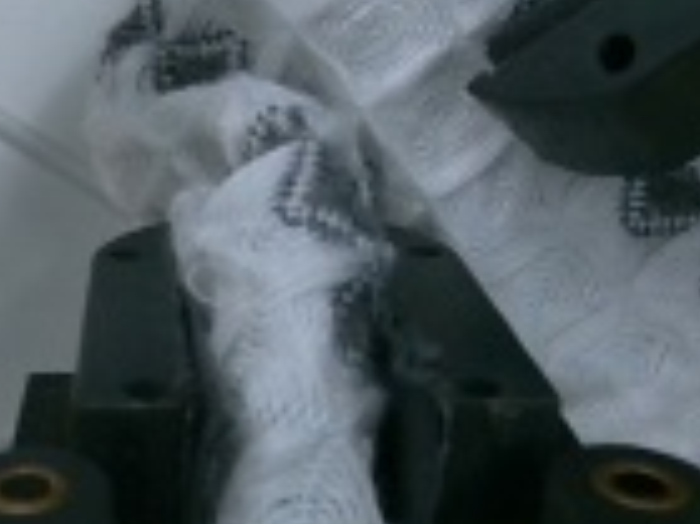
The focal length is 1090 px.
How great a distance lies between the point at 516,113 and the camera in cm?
8.3

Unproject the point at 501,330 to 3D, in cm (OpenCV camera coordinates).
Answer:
(1.0, 0.5, 7.9)

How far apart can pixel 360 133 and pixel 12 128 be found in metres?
0.07

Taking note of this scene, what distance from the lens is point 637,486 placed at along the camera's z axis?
0.07 metres

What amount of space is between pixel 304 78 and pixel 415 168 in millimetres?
12

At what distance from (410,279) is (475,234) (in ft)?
0.04

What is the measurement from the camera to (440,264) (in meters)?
0.09

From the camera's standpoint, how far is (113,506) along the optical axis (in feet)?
0.21

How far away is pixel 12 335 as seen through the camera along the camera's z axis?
127 mm

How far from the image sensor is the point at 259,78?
9.1cm

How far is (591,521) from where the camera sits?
66 mm

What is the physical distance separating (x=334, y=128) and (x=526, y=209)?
0.02 m

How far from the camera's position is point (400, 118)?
0.09 m

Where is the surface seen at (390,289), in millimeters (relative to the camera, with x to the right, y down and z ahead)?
(3, 2, 83)

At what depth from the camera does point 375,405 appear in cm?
7.9

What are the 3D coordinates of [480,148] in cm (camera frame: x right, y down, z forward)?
(1.0, -0.9, 9.3)
